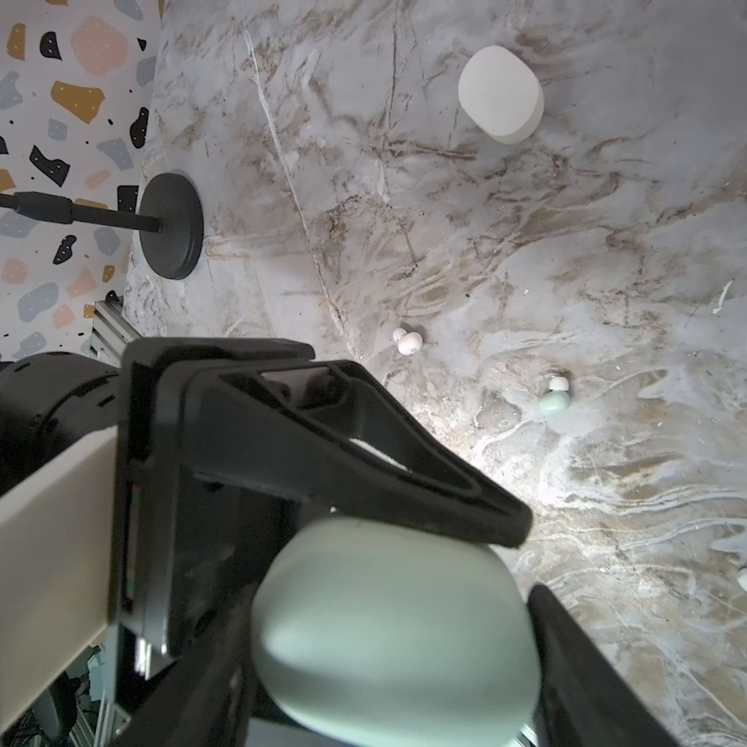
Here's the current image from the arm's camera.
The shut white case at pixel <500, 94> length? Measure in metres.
I'd guess 0.062 m.
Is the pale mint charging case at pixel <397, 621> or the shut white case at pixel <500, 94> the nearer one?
Should be the pale mint charging case.
